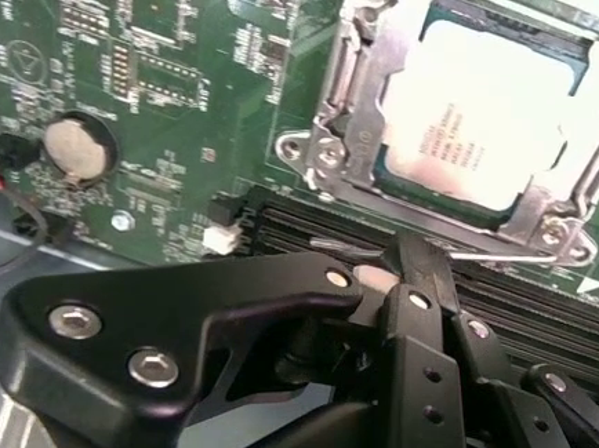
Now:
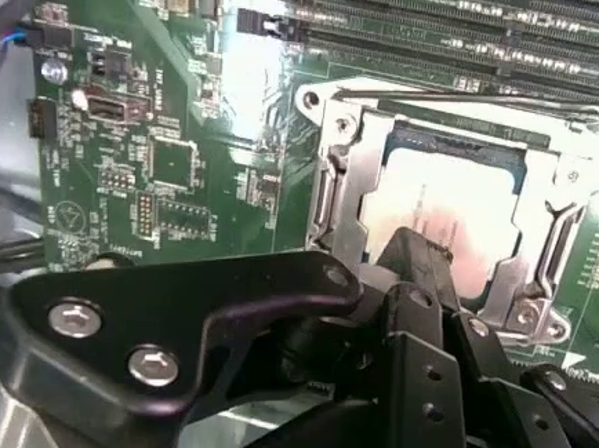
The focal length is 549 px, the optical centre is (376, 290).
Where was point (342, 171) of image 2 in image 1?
[368, 42]
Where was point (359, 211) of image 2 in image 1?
[383, 95]
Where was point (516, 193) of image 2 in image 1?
[571, 95]
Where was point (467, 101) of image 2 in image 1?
out of view
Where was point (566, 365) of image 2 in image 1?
[582, 291]
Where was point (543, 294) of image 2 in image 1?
[576, 213]
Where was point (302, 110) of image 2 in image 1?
out of view
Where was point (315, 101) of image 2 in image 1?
out of view
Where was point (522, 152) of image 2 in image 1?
[587, 43]
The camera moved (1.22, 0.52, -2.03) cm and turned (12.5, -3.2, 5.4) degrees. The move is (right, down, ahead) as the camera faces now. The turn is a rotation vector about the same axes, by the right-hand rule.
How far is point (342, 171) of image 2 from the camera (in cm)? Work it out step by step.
Same point in image 1: (368, 42)
Lens distortion: small
Corrected for the turn = (368, 42) rotated by (-12.5, 3.2, -5.4) degrees = (382, 175)
Shift in x = 382 - 342 = 40 px
Pixels from centre = 382 - 376 = 6 px
Depth = (focal length × move right - pixels from centre × move ahead) / shift = (549 × 1.22 - 6 × (-2.03)) / 40 = (669.78 - (-12.18)) / 40 = 681.96 / 40 = 17.0 cm
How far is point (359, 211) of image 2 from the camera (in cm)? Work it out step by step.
Same point in image 1: (383, 95)
Lens distortion: small
Corrected for the turn = (383, 95) rotated by (-12.5, 3.2, -5.4) degrees = (401, 221)
Shift in x = 401 - 359 = 42 px
Pixels from centre = 401 - 376 = 25 px
Depth = (focal length × move right - pixels from centre × move ahead) / shift = (549 × 1.22 - 25 × (-2.03)) / 42 = (669.78 - (-50.75)) / 42 = 720.53 / 42 = 17.2 cm
